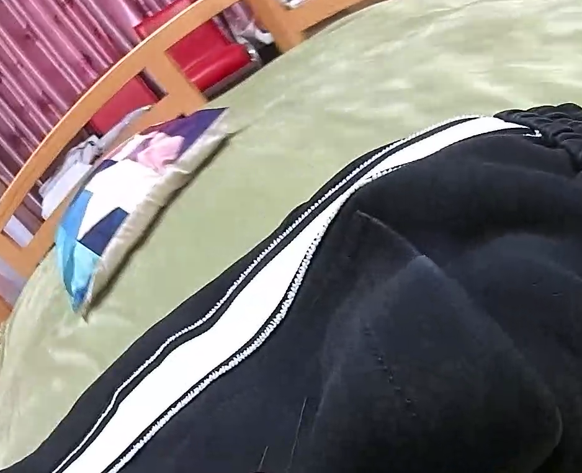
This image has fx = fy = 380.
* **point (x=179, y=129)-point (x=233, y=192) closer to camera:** Point (x=233, y=192)
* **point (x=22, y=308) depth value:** 34.2 in
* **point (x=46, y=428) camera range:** 14.3 in
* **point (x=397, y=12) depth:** 28.1 in
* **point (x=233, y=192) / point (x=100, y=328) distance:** 9.1 in
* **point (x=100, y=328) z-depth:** 16.6 in
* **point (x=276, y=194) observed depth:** 14.6 in
